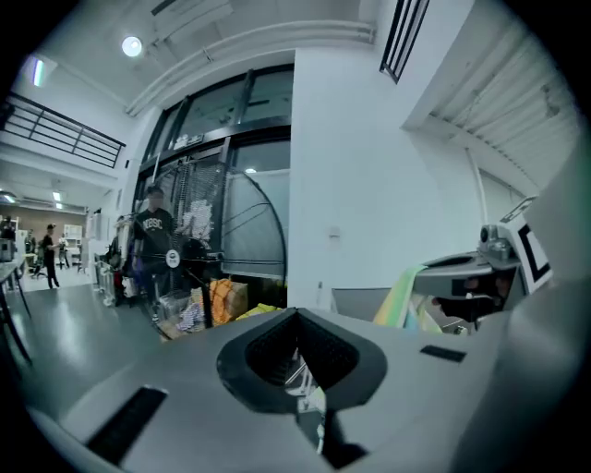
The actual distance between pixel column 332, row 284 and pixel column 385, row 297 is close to 48.0 cm.
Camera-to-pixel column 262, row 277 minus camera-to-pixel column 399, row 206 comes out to 58.1 cm.
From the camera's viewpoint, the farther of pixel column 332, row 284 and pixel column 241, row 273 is pixel column 241, row 273.
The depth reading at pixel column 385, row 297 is 63.1 cm.
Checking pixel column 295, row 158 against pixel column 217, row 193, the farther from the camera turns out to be pixel column 217, row 193.
